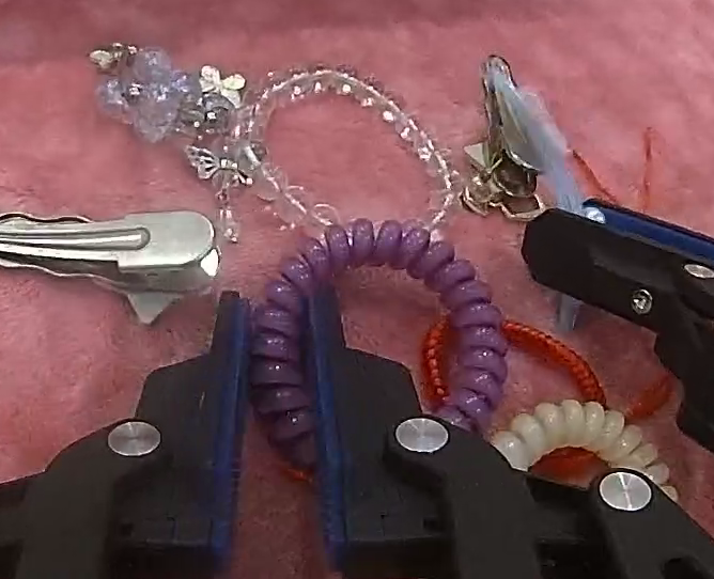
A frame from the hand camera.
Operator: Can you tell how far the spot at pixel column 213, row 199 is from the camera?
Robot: about 14.2 cm
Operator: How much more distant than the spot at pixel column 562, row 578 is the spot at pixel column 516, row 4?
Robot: about 14.8 cm
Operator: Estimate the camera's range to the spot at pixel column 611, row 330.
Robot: about 15.9 cm
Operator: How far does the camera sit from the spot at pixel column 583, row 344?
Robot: about 15.5 cm
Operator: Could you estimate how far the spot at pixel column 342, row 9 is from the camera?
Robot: about 18.9 cm
